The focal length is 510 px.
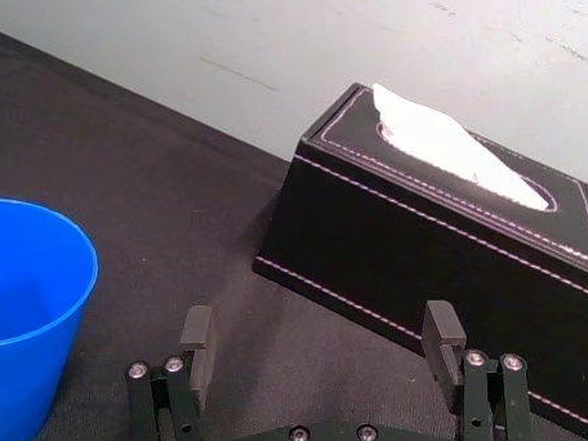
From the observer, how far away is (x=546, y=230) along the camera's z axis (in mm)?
263

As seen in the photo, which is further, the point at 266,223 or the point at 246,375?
the point at 266,223

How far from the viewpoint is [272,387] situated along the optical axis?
0.829 feet

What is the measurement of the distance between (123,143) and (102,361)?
7.69 inches

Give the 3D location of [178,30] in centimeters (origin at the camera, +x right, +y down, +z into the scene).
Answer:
(-16.0, -26.3, 68.7)

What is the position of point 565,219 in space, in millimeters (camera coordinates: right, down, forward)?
(150, -1, 281)

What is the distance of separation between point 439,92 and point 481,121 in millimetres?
63

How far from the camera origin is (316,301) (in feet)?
1.01

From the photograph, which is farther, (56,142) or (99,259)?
(56,142)

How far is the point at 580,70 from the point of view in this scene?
1.812 feet

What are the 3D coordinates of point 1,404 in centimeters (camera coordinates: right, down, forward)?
(-9.0, 5.7, 15.7)

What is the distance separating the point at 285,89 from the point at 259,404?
507 mm

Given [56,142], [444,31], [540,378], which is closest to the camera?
[540,378]

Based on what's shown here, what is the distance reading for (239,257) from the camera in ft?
1.05

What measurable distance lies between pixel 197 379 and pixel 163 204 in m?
0.20

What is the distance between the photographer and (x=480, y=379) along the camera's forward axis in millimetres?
153

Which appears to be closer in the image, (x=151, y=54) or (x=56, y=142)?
(x=56, y=142)

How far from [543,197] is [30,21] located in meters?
0.78

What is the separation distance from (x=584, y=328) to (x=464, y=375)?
139 millimetres

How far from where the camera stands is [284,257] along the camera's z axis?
0.988ft

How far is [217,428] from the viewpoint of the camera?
8.91 inches

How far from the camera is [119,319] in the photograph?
10.06 inches

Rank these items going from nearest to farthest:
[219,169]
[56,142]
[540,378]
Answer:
[540,378]
[56,142]
[219,169]
